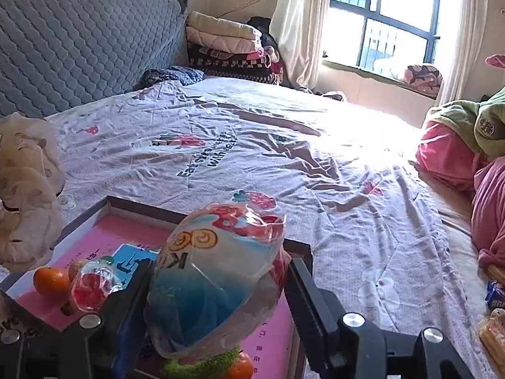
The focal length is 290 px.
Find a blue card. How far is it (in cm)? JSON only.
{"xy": [128, 262], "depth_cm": 33.3}
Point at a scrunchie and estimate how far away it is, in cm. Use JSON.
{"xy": [17, 192], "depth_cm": 13.8}
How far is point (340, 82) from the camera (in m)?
2.49
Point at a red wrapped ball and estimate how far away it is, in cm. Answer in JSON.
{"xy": [91, 285], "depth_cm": 22.9}
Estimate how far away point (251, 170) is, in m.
0.59
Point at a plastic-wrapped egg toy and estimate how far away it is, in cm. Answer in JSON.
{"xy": [221, 257], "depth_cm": 9.2}
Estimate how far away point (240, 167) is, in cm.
58.9
